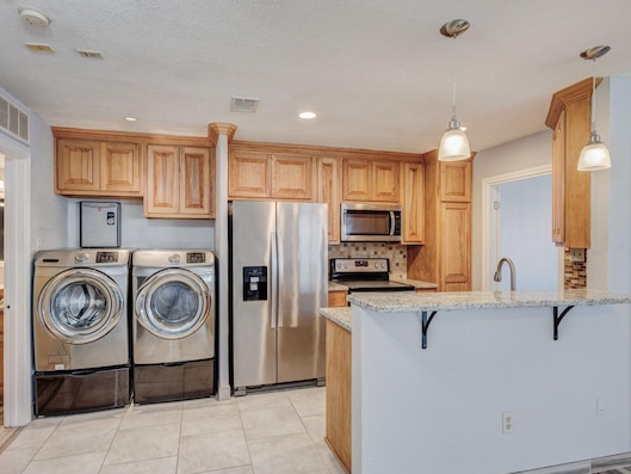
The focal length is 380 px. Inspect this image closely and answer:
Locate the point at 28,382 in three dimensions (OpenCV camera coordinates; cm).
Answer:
(-218, 110, 276)

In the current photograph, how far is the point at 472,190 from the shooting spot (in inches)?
173

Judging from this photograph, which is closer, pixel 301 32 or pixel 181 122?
pixel 301 32

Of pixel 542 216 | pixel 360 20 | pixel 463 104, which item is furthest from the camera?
pixel 542 216

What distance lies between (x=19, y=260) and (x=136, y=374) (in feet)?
4.14

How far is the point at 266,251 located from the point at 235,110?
4.07 feet

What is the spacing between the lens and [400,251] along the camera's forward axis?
478 cm

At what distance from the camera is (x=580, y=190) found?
2554 millimetres

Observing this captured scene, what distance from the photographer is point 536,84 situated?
2531 millimetres

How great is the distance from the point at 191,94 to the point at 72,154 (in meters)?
1.57

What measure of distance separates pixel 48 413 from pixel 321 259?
2565 millimetres

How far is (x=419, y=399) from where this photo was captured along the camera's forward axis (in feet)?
6.60

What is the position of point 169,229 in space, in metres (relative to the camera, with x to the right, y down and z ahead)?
(-1.54, -0.08, 3.97)

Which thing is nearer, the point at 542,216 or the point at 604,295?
the point at 604,295

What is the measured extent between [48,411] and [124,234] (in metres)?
1.71

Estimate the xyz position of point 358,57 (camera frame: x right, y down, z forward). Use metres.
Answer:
(0.23, -0.98, 2.13)

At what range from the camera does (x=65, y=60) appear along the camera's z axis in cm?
208

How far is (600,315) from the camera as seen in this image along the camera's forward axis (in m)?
2.33

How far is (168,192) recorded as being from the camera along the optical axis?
3.61m

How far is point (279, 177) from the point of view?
395 cm

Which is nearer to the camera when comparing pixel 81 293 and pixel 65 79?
pixel 65 79

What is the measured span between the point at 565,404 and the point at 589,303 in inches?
25.2

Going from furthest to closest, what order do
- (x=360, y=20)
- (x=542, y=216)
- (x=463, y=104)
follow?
(x=542, y=216)
(x=463, y=104)
(x=360, y=20)
